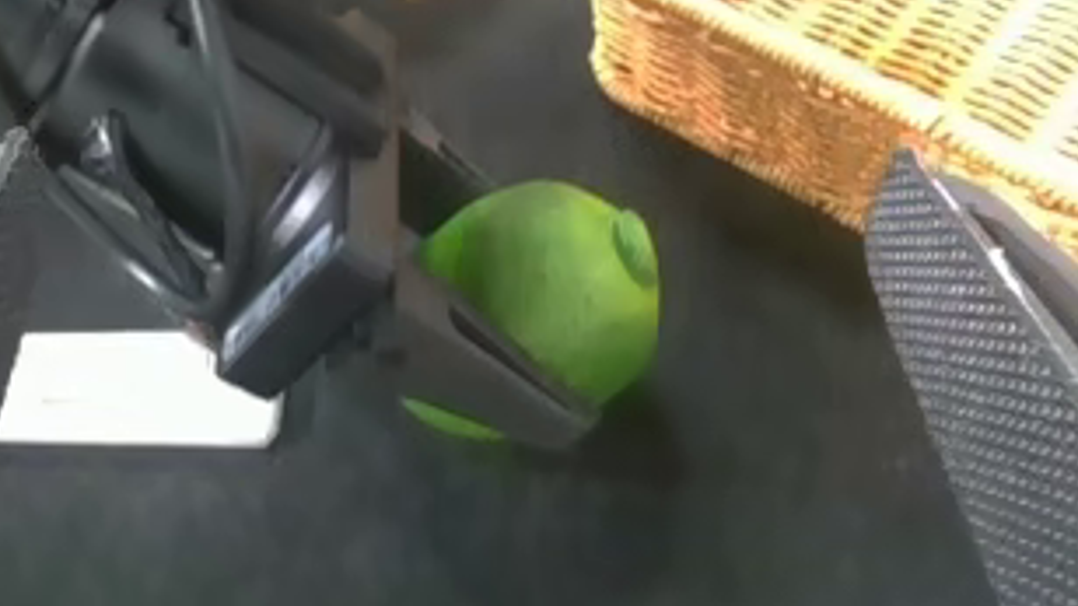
The green fruit @ (544, 257) is roughly 58 mm across.
